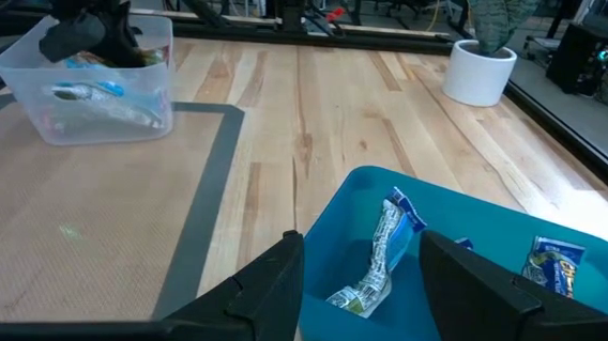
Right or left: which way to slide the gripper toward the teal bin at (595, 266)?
right
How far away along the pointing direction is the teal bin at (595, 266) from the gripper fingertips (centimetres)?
9.6 cm
